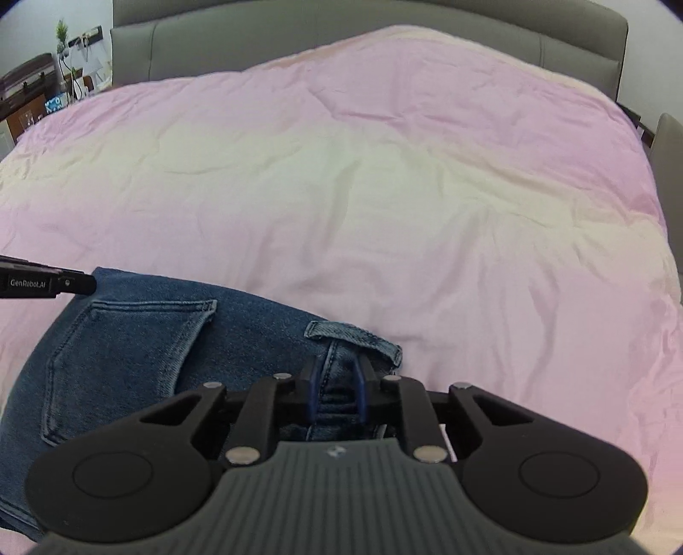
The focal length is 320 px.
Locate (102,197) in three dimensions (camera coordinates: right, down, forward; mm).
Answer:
(-346, -130, 353)

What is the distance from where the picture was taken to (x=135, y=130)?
46.9cm

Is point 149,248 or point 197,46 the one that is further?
point 197,46

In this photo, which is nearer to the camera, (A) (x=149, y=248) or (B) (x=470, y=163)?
(A) (x=149, y=248)

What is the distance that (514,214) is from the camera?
0.341m

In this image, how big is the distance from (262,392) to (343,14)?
0.951 meters

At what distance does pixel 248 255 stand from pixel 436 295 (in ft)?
0.567

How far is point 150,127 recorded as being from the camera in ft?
1.549

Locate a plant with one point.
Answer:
(61,38)

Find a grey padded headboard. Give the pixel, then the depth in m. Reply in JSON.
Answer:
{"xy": [327, 23], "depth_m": 0.649}

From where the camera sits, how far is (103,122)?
20.14 inches

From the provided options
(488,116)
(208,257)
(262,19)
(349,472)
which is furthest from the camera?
(262,19)

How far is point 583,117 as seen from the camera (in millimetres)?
436

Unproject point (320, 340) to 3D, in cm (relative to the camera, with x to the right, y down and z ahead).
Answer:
(-1.1, 2.8, 16.2)

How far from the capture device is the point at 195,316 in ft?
0.587

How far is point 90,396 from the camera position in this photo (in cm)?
15.6

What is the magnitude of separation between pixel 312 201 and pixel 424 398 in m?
0.284

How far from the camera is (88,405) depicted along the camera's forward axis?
0.152 m

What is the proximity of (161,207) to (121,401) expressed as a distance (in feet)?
0.839
